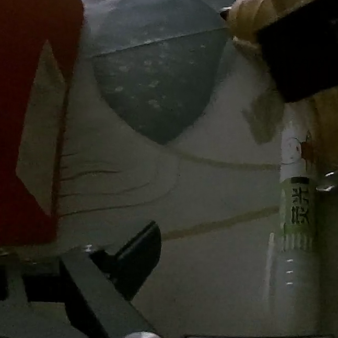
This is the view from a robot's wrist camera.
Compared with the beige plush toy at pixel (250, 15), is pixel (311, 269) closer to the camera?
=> yes
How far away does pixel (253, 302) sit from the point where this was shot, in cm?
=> about 17.1 cm
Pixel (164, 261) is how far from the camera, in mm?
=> about 190 mm
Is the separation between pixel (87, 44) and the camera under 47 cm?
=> yes
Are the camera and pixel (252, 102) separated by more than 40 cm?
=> no
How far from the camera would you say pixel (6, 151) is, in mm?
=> about 159 mm
